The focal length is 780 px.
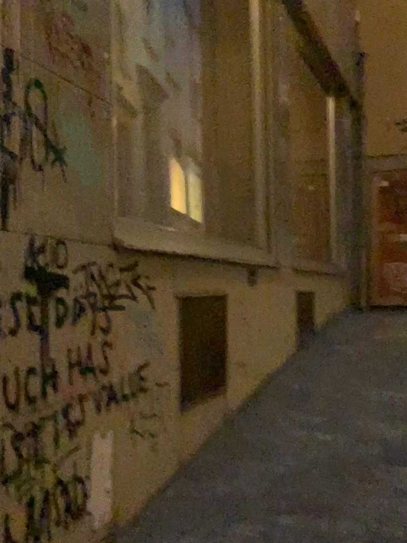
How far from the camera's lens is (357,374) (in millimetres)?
4114

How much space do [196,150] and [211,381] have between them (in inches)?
49.9

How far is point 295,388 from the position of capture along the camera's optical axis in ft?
12.8

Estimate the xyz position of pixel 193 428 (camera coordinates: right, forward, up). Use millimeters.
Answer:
(-37, 2861, -575)

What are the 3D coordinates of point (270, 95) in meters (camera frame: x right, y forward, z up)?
(0.37, 4.29, 0.97)

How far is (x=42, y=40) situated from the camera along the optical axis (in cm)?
188

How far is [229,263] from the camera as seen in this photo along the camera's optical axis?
3.32 m

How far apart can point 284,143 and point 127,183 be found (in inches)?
86.0

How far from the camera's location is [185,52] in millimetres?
3704

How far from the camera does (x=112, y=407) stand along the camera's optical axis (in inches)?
86.6

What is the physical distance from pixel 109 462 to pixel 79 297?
48cm

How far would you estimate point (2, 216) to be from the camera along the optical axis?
171 centimetres

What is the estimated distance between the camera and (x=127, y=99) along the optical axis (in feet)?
7.73

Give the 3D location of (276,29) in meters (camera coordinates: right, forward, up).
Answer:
(0.42, 4.38, 1.36)

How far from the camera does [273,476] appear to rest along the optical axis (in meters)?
2.71
